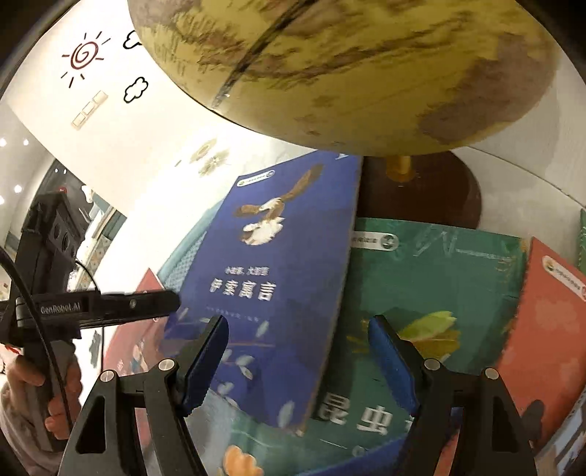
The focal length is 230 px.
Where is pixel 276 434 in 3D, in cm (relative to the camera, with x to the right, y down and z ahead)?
(-1.0, 9.3, 9.3)

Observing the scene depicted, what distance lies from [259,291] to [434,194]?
5.12 inches

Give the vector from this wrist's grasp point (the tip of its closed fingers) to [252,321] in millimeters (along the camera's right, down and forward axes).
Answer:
(-28, 2, 6)

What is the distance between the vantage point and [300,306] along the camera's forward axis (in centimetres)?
12.5

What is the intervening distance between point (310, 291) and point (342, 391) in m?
0.058

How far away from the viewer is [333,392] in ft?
0.315

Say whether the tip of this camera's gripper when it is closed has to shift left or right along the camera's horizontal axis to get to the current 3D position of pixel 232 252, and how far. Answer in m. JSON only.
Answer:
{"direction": "left", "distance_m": 0.052}

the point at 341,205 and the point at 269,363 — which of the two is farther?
the point at 341,205

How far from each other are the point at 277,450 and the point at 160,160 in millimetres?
1429

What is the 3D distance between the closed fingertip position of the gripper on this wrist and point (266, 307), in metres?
0.022

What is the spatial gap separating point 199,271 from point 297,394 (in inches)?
5.45

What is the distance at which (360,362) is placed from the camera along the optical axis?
0.324ft

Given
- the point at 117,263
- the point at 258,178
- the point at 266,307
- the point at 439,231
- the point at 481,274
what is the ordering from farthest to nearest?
the point at 117,263 > the point at 258,178 > the point at 266,307 > the point at 439,231 > the point at 481,274

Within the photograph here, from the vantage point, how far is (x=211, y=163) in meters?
0.335

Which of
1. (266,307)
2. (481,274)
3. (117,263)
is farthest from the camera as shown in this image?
(117,263)

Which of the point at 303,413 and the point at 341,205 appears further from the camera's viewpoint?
the point at 341,205

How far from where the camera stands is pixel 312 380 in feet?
0.325

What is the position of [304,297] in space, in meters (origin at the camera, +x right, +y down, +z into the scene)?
(0.005, 0.022, 0.127)

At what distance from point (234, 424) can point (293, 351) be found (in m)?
0.061

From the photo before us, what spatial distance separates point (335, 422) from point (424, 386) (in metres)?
0.050

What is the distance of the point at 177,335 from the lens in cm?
16.5

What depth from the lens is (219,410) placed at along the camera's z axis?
11.5 centimetres

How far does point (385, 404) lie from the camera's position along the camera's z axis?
8.2 cm

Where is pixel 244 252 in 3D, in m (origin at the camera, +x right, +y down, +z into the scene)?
(-0.040, -0.006, 0.172)

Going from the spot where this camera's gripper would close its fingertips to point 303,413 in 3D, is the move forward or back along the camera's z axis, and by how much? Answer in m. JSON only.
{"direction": "back", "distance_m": 0.037}

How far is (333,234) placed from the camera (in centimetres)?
13.7
